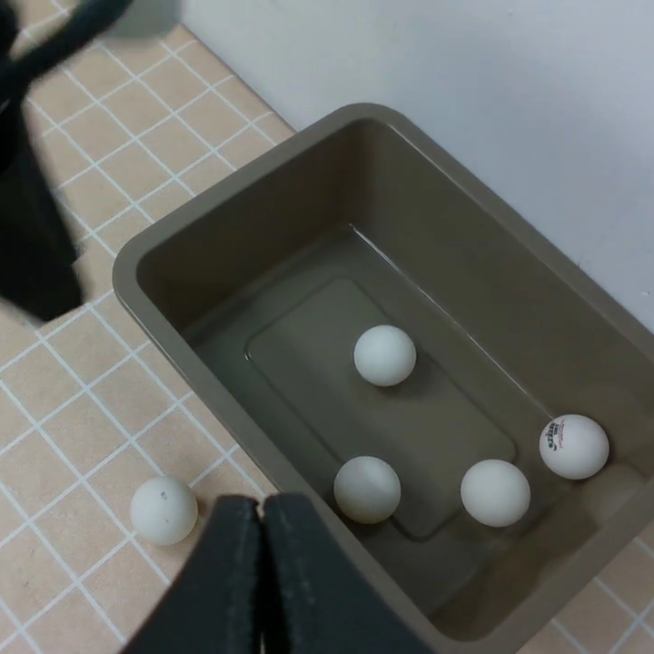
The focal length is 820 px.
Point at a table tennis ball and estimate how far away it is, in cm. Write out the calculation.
Pixel: (383, 351)
Endpoints: (354, 356), (416, 356)
Span in the image = 416 − 354 = 62 px
Actual span ≈ 4.0 cm
Distance = focal length × actual span ÷ span in the image = 820 × 4.0 ÷ 62 = 52.9 cm
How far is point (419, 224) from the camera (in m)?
0.562
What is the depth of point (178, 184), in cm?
62.5
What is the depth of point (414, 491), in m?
0.521
